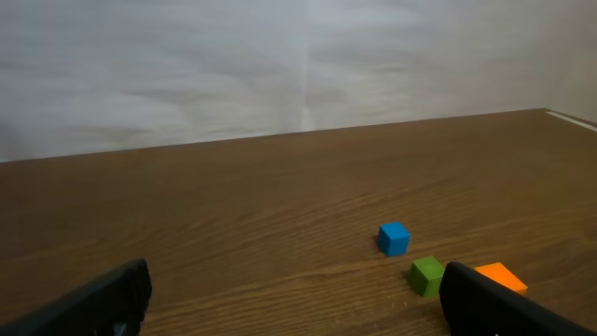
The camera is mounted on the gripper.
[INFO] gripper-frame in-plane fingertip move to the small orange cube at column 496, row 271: right: 15.9 centimeters, then down: 10.9 centimeters
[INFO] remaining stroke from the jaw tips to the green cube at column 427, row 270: 16.7 centimeters
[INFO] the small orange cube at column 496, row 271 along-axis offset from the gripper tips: 12.1 centimeters
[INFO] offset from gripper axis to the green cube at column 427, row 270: right: 12.8 centimeters, then down: 15.6 centimeters
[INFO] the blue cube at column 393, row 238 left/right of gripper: right
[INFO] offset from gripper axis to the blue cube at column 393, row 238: right: 10.3 centimeters, then down: 15.2 centimeters
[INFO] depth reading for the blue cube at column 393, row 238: 34.6 centimeters
